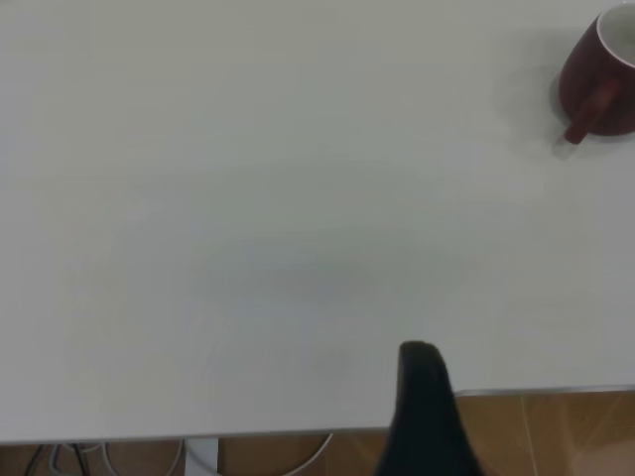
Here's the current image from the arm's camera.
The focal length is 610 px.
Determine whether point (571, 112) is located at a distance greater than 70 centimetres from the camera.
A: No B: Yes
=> A
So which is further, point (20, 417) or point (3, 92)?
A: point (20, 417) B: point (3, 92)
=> B
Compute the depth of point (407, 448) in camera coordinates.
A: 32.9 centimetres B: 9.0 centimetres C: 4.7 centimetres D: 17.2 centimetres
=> B
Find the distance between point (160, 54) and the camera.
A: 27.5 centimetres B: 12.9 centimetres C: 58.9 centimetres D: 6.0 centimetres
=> C
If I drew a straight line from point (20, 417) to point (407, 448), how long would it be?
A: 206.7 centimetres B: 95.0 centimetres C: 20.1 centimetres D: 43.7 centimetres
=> D
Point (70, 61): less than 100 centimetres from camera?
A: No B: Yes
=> B
